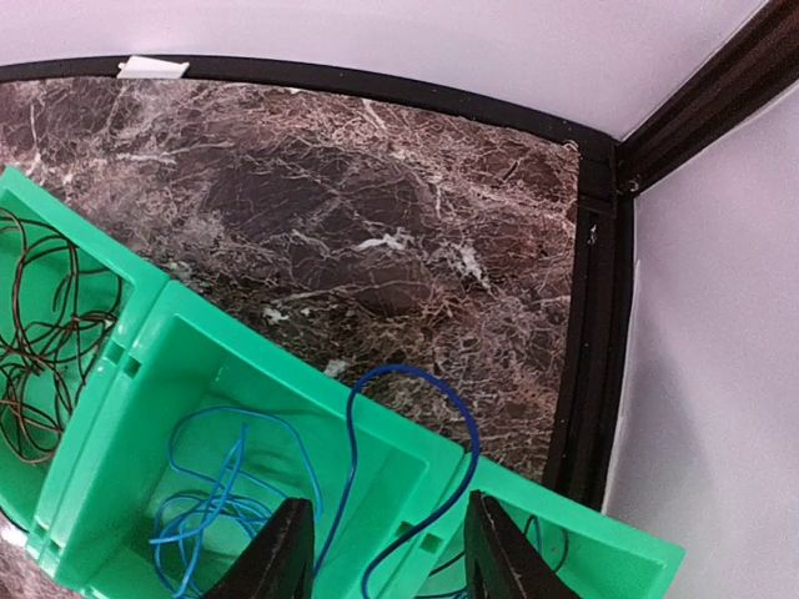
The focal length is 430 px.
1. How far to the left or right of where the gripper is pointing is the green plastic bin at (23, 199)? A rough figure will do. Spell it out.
Left sixteen centimetres
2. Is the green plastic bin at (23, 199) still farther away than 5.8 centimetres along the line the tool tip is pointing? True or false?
True
